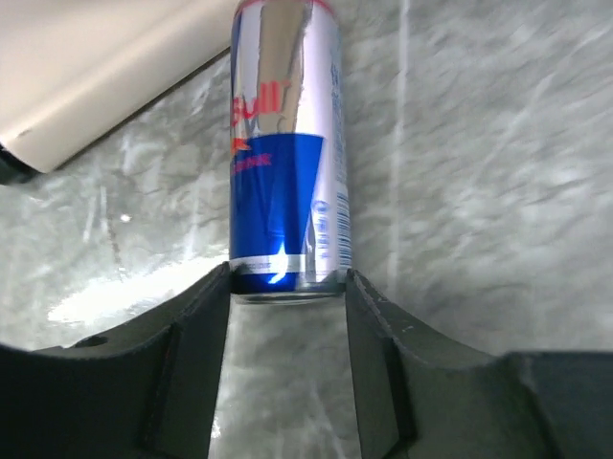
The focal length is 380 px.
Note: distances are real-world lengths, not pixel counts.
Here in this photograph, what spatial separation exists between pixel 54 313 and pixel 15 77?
0.115 meters

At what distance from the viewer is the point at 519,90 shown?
0.209 meters

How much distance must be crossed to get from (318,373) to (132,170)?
0.465 feet

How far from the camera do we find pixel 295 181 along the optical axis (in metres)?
0.147

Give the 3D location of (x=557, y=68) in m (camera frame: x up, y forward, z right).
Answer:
(0.094, 0.212, 0.144)

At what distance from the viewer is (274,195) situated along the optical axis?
0.146m

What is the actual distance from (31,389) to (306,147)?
0.403ft

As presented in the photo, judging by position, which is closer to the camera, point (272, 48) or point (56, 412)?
point (56, 412)

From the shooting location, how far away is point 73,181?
7.72 inches

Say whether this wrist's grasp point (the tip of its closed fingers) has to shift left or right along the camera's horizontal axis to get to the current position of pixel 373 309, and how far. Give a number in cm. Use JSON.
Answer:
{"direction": "right", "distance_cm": 2.4}

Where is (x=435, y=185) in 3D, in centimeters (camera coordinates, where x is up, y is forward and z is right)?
(2.4, 19.9, 6.9)

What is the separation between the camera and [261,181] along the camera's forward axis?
14.8 centimetres

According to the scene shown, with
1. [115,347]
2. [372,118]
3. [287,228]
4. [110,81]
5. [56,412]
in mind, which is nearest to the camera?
[56,412]

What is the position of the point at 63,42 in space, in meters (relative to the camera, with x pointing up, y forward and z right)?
(0.092, 0.180, -0.117)

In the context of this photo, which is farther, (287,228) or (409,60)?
(409,60)

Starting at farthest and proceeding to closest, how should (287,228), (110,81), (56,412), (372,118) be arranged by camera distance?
(372,118), (110,81), (287,228), (56,412)

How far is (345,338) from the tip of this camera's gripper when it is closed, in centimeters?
5.6

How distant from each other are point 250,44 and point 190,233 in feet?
0.311

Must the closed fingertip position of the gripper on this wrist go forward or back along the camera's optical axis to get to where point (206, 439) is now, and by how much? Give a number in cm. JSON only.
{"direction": "back", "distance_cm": 4.1}

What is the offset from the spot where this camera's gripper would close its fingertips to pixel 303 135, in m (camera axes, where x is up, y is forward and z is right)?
(0.056, 0.001, 0.005)

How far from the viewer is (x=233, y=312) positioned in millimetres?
186

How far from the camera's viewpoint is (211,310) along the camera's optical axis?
11.1 cm

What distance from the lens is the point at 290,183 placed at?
0.480 feet

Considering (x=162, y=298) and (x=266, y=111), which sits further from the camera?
(x=162, y=298)

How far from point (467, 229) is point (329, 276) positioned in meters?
0.092

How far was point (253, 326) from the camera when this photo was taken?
18.5cm

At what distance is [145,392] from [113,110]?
16.5 cm
